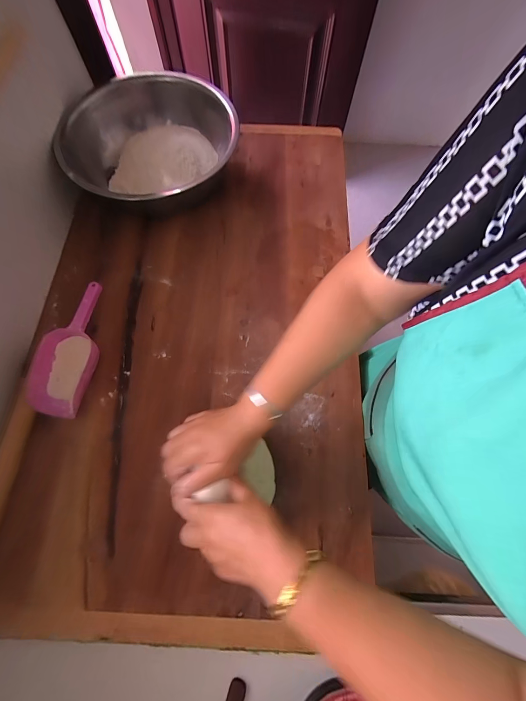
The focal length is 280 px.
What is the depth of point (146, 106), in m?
0.532
